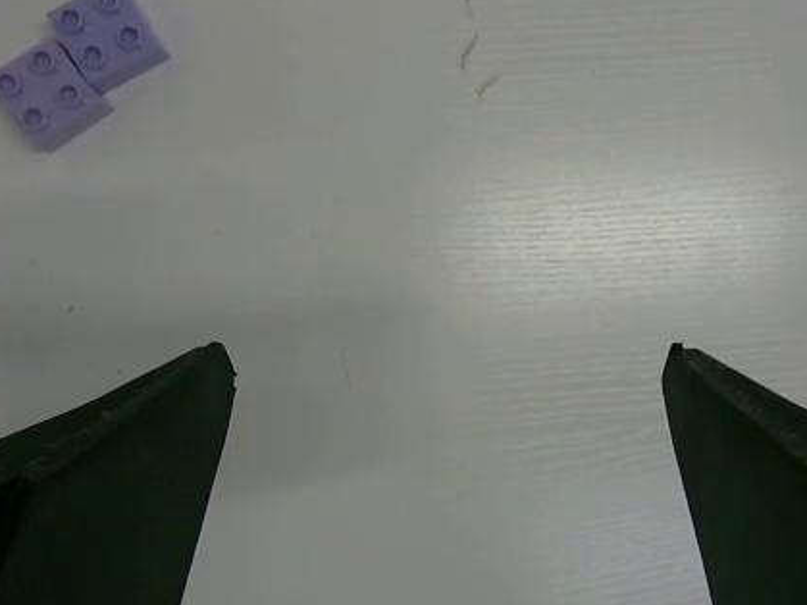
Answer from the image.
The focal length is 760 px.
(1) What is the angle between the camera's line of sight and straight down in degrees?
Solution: 5
